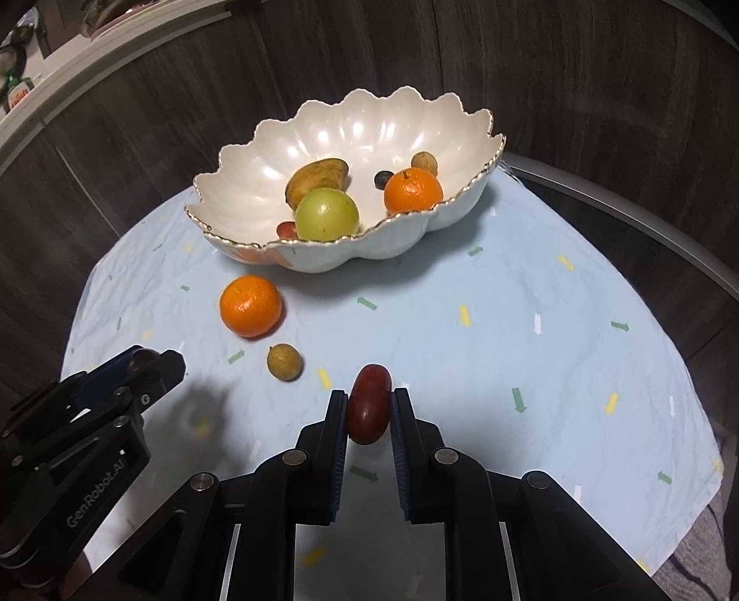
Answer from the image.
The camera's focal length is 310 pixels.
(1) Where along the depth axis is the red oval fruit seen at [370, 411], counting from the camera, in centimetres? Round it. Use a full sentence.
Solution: The camera's distance to the red oval fruit seen at [370, 411] comes out to 11 centimetres.
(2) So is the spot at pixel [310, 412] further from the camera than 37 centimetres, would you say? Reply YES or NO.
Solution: NO.
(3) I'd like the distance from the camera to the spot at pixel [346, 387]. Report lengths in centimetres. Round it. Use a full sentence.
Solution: The camera is separated from the spot at pixel [346, 387] by 18 centimetres.
